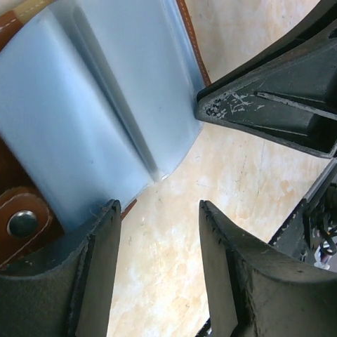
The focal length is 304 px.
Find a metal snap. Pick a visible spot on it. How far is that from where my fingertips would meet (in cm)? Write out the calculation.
Where the fingertips would meet: pixel (158, 207), depth ~ 14.9 cm
Metal snap: pixel (22, 223), depth ~ 11.0 cm
Ahead = object depth - fingertip depth = 11.0 - 14.9 = -3.9 cm
Right of the fingertips ~ -4.9 cm
Down from the fingertips ~ 0.1 cm
Total distance = sqrt(ahead**2 + right**2 + down**2) = sqrt((-3.9)**2 + (-4.9)**2 + 0.1**2) = 6.3 cm
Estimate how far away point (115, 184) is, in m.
0.148
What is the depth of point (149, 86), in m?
0.152
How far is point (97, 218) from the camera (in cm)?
11.7
